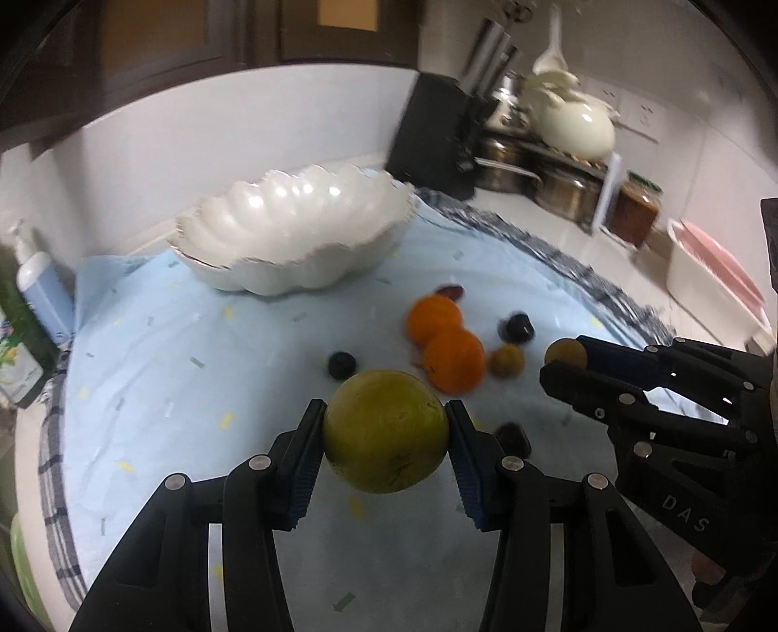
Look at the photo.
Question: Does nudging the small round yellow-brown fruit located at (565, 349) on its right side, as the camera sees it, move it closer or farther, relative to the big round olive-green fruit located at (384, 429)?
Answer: closer

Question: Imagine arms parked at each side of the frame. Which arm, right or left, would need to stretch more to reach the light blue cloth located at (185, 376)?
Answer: right

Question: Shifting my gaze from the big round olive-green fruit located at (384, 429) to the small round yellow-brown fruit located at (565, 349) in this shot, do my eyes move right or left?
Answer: right

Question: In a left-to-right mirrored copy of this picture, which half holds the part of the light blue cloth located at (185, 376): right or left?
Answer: right

